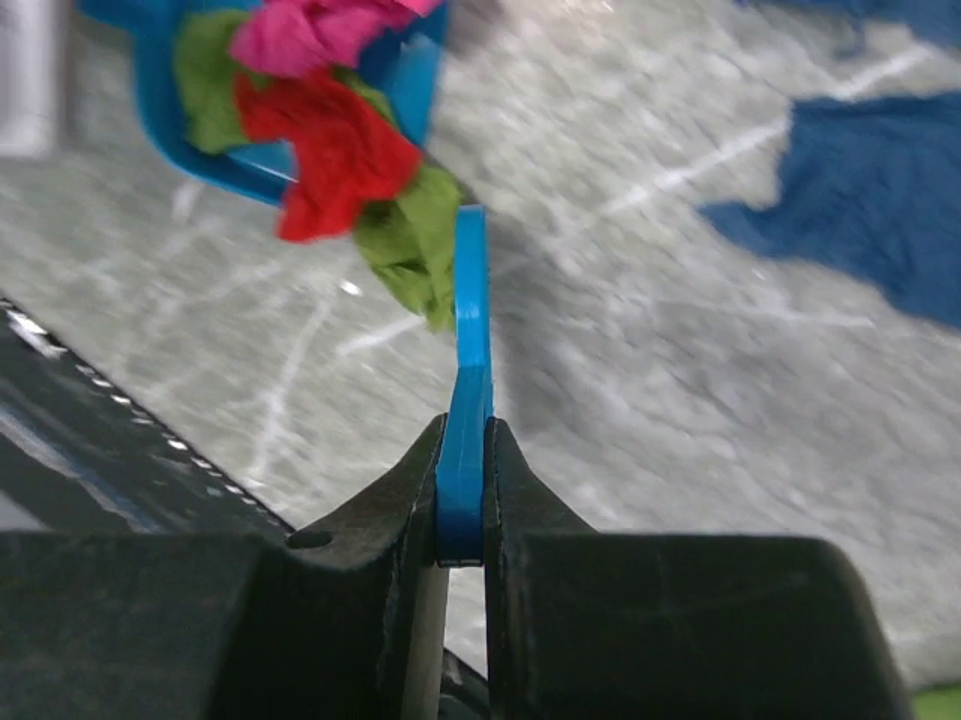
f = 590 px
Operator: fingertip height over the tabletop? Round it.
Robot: 4 inches.
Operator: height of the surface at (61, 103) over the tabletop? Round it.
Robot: 5 inches.
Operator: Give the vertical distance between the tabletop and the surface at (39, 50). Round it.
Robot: 5 inches.
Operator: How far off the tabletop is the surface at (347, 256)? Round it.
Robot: 0 inches.
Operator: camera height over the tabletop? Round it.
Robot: 10 inches.
